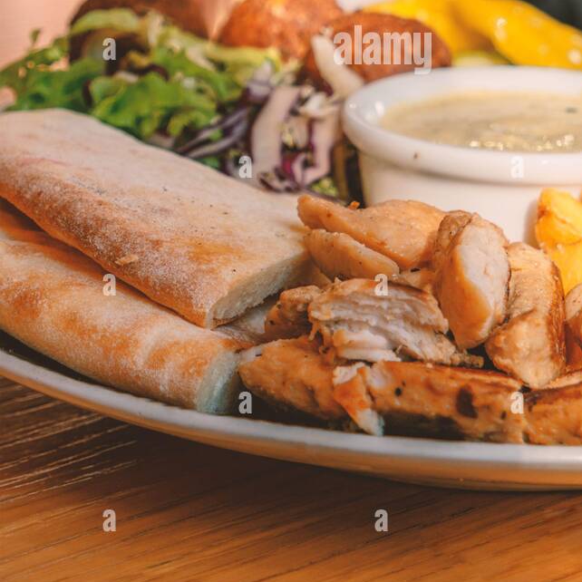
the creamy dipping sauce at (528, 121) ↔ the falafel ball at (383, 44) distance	6.5 cm.
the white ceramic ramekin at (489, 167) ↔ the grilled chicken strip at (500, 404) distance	10.2 cm.
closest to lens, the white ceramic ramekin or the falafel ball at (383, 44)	The white ceramic ramekin.
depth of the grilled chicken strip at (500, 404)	40.0 cm.
